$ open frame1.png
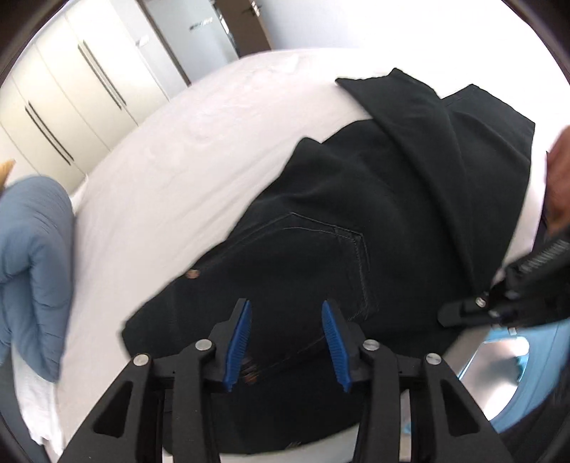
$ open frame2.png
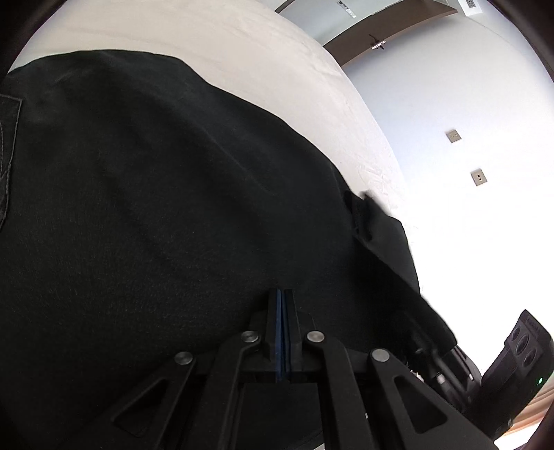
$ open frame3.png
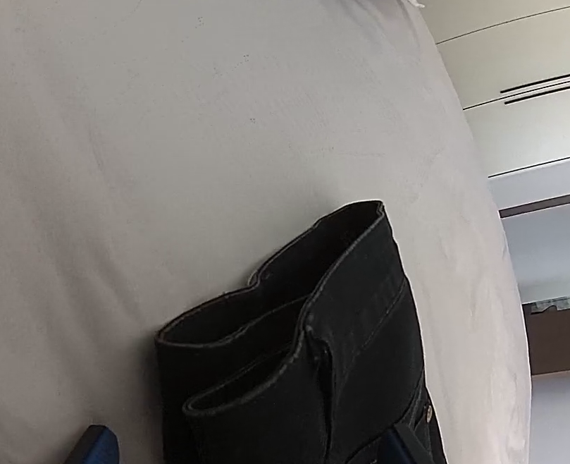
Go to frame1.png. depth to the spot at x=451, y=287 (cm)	15.6
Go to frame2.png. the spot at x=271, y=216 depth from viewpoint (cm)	13.0
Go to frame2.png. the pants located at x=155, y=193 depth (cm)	8.9
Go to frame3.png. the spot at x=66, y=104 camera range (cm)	13.3
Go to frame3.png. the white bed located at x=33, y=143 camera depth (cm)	11.9
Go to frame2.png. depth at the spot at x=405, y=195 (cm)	44.8
